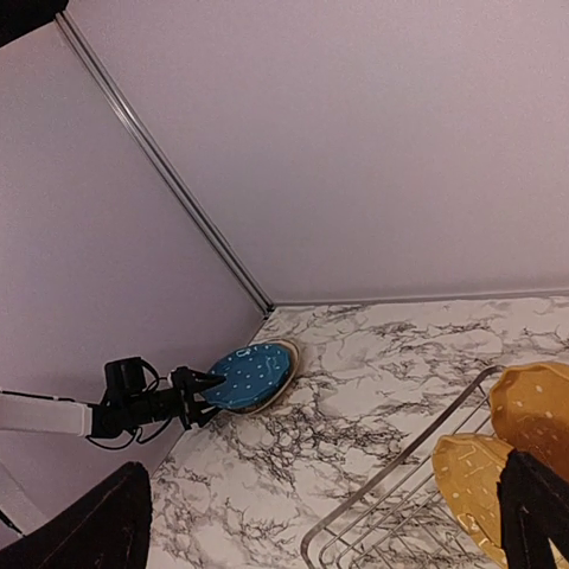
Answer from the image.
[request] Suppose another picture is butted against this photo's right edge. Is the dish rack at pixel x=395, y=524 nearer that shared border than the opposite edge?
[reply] Yes
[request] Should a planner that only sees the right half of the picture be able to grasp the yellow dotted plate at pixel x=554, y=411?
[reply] Yes
